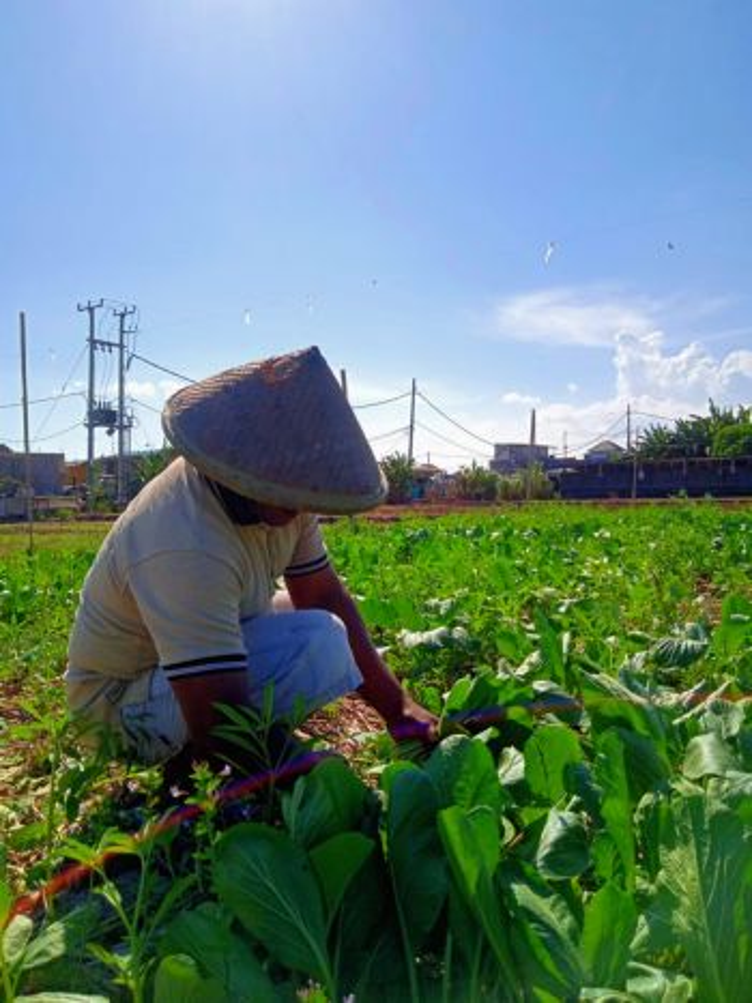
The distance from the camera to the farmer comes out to 2.74 m.
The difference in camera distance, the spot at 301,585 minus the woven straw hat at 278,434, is 0.62 m.
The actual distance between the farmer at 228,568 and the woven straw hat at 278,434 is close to 0.27 m.
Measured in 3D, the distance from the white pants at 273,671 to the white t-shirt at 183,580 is 0.41 m.
